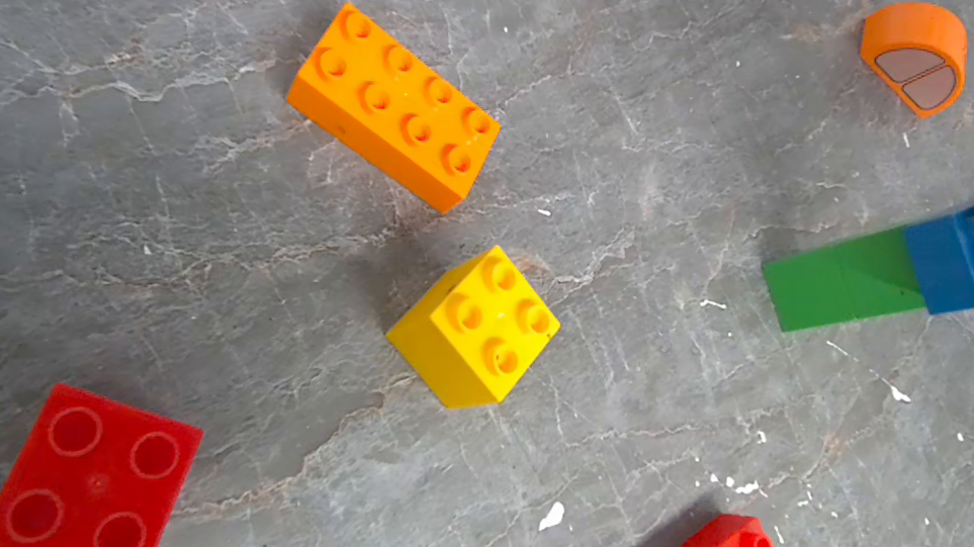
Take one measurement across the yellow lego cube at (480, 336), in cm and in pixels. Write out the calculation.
True size ~ 3.5 cm
Opposite edges: (436, 284), (518, 380)
Apparent size = sqrt((518 - 436)**2 + (380 - 284)**2) = 126 px
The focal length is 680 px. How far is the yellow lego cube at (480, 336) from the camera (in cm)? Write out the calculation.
Distance = focal length * true size / apparent size = 680 * 3.5 / 126 = 18.9 cm
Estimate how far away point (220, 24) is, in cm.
21.4
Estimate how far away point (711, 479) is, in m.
0.277
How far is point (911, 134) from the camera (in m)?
0.418
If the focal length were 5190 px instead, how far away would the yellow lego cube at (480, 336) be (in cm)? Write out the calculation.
Distance = focal length * true size / apparent size = 5190 * 3.5 / 126 = 144.2 cm
